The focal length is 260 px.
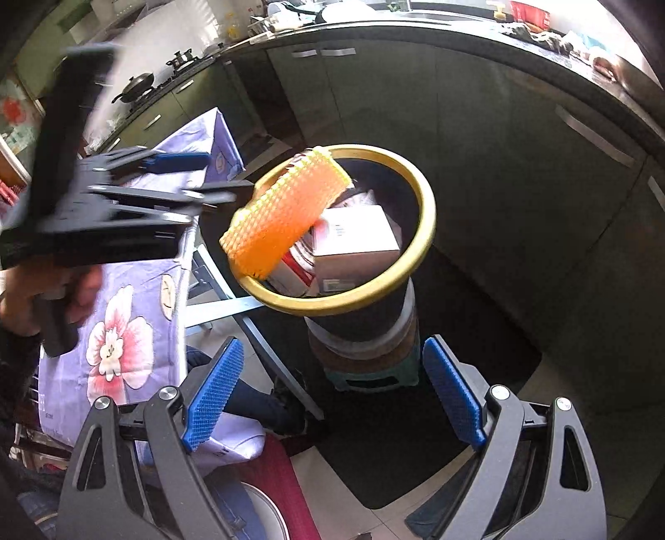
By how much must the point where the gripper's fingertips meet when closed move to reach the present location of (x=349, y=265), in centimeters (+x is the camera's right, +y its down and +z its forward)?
(1.7, -4.5, 10.4)

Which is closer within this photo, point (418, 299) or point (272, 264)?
point (272, 264)

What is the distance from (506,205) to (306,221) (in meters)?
0.457

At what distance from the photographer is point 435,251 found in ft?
2.999

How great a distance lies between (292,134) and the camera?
4.101 ft

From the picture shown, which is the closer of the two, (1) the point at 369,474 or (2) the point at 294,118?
(1) the point at 369,474

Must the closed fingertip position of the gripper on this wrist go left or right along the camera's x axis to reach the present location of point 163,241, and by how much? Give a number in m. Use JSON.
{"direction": "left", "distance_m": 0.084}

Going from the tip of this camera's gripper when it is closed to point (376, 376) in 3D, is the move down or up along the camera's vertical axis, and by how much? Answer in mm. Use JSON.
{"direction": "down", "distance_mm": 194}

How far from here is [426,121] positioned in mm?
473

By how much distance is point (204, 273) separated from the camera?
0.458m

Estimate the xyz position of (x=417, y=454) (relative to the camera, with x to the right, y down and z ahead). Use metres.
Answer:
(0.272, 0.562, 0.618)

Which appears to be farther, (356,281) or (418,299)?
(418,299)

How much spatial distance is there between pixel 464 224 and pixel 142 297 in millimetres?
724

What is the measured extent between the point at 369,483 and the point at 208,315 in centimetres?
71.6

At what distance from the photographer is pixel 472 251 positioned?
677 mm

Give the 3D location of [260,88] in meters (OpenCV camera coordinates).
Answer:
(-0.379, -1.010, 1.084)

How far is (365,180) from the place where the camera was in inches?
12.73

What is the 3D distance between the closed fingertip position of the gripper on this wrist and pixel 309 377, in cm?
77.4

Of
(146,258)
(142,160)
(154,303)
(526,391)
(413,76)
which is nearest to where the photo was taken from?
(146,258)

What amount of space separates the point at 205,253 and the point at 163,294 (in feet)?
0.878

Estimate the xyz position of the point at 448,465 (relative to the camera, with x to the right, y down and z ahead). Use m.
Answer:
(0.370, 0.597, 0.571)

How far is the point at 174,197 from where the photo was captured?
123 mm

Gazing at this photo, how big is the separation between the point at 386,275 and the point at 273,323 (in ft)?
2.701

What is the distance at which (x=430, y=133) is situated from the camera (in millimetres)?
494

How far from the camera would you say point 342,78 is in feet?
1.883

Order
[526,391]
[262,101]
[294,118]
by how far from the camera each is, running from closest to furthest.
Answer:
[526,391] < [294,118] < [262,101]

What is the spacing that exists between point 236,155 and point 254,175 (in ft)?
3.416
